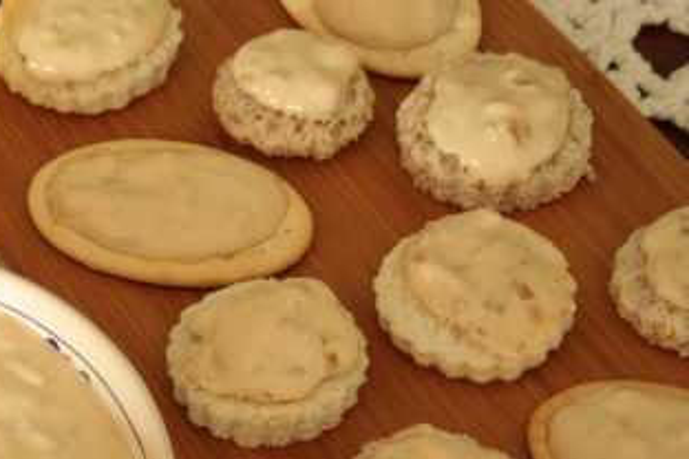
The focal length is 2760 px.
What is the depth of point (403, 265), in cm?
72.2
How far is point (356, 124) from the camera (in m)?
0.757
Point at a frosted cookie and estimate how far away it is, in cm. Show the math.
Position in the image: (168, 212)
Edges: (27, 195), (312, 230)
Apparent span = √((312 − 27)² + (230 − 195)²) = 287 px
Actual span ≈ 7.7 cm
Depth = focal length × actual span / apparent span = 2760 × 7.7 / 287 = 74.0 cm
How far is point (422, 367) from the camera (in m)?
0.714
